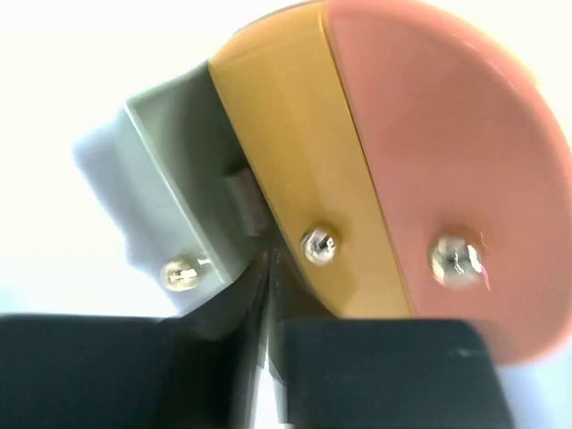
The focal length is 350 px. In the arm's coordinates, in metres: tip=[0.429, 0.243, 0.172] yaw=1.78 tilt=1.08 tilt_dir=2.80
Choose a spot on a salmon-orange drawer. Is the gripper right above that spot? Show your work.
Salmon-orange drawer: pixel (467, 151)
Where the gripper would land: (133, 234)
Offset right in the image ≈ 0.039 m
Offset up in the image ≈ 0.044 m
Image right, in the arm's axes = (cos(yaw), sin(yaw)) = (cos(1.78), sin(1.78)) = (-0.208, 0.978)
Image up, in the arm's axes = (-sin(yaw), cos(yaw)) = (-0.978, -0.208)
Move = offset right × image right + offset up × image up = 0.039 × (-0.208, 0.978) + 0.044 × (-0.978, -0.208) = (-0.051, 0.029) m
Target = tip + move = (0.429, 0.243) + (-0.051, 0.029) = (0.378, 0.272) m
Distance to move = √((-0.051)² + 0.029²) = 0.059 m
Lined up (within 0.02 m)? 0.059 ≥ 0.02, so no
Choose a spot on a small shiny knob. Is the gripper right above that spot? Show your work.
Small shiny knob: pixel (456, 259)
Where the gripper would land: (133, 234)
Offset right in the image ≈ 0.055 m
Offset up in the image ≈ 0.001 m
Image right, in the arm's axes = (cos(yaw), sin(yaw)) = (cos(1.78), sin(1.78)) = (-0.208, 0.978)
Image up, in the arm's axes = (-sin(yaw), cos(yaw)) = (-0.978, -0.208)
Move = offset right × image right + offset up × image up = 0.055 × (-0.208, 0.978) + 0.001 × (-0.978, -0.208) = (-0.012, 0.054) m
Target = tip + move = (0.429, 0.243) + (-0.012, 0.054) = (0.417, 0.297) m
Distance to move = √((-0.012)² + 0.054²) = 0.055 m
Lined up (within 0.02 m)? 0.055 ≥ 0.02, so no
